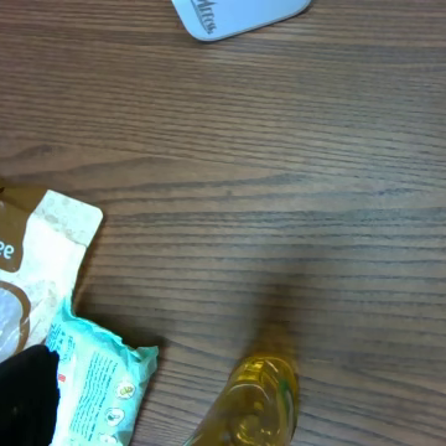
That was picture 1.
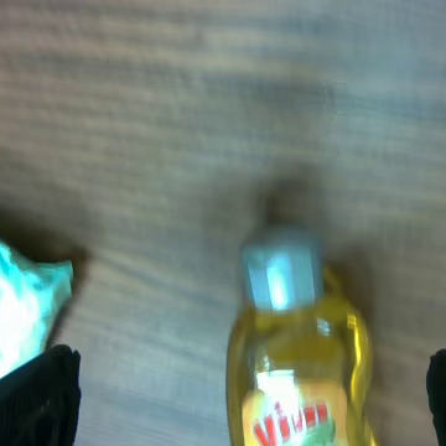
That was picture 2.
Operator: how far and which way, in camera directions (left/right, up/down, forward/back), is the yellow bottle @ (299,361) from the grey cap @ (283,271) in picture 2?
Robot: right by 0.006 m, down by 0.032 m, forward by 0.001 m
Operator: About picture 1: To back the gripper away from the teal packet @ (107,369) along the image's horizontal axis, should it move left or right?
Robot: right
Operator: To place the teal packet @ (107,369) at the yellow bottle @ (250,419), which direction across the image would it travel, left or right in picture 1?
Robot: right
